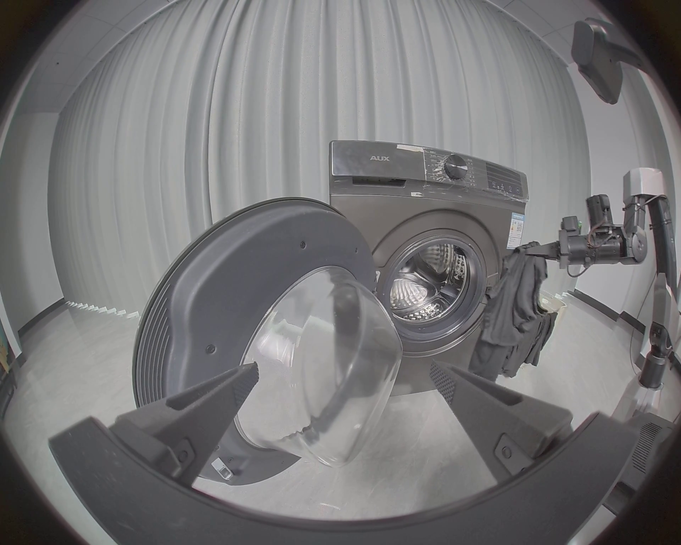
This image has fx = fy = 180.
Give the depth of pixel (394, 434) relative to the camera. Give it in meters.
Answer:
0.492
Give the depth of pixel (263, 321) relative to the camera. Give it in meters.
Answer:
0.164
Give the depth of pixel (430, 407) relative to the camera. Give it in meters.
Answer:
0.575
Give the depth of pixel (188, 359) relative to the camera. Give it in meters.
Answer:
0.104
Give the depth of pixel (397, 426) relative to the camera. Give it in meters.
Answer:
0.519
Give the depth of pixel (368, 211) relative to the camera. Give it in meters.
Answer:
0.406
